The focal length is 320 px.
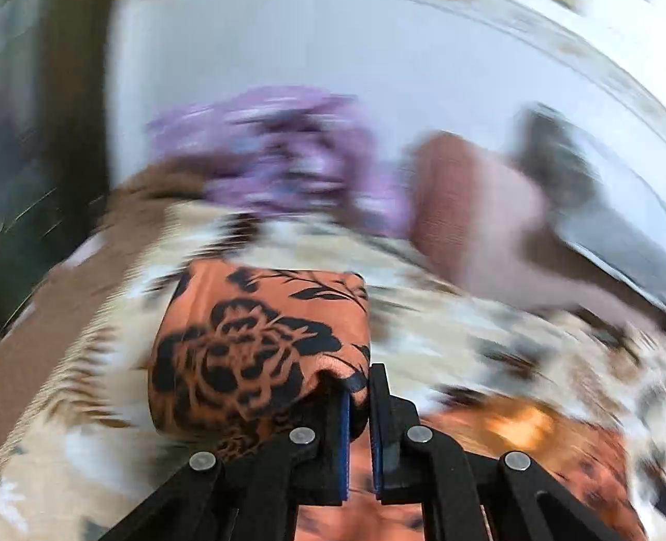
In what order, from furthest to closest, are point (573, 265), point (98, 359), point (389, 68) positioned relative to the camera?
point (389, 68) → point (573, 265) → point (98, 359)

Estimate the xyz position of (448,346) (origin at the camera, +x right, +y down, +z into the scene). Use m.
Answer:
(0.152, 0.100, 0.393)

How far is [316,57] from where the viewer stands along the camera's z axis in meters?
0.60

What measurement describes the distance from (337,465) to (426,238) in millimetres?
474

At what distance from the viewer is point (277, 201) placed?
456 mm

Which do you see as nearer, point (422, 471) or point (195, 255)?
point (422, 471)

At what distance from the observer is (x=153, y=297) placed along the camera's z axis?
35.3 centimetres

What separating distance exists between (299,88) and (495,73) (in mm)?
458

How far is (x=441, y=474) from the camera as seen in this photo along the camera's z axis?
57 mm

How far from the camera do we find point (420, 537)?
0.588 ft

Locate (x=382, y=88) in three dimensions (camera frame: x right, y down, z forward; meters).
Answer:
(0.103, -0.408, 0.621)

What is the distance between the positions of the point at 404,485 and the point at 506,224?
50.5 centimetres

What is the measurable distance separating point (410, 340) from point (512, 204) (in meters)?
0.30

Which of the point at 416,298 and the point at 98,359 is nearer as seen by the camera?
the point at 98,359

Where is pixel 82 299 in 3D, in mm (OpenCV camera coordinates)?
(-326, 30, 317)

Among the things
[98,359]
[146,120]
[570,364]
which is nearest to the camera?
[98,359]

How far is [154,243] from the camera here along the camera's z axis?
0.41 meters

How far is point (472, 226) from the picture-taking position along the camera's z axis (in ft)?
1.56

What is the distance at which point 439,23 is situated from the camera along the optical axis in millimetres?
508

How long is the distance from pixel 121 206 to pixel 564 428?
28.77 inches

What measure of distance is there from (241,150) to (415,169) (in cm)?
31.0

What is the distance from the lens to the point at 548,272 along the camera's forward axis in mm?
464
